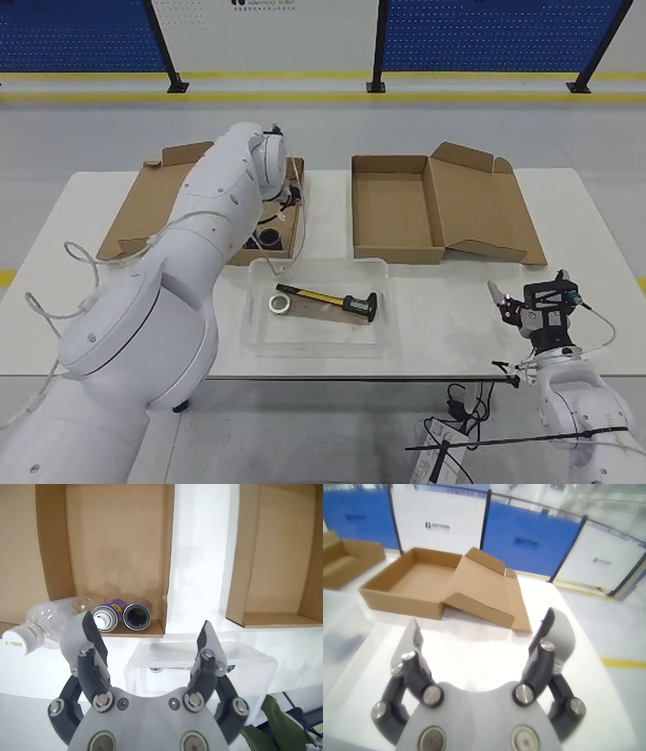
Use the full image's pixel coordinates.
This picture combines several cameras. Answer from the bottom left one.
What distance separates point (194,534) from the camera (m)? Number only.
0.238

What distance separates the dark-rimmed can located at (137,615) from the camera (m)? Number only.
0.239

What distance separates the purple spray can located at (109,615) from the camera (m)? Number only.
0.185

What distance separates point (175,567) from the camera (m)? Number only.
0.258

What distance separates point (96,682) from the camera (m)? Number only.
0.071

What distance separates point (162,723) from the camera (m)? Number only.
0.053

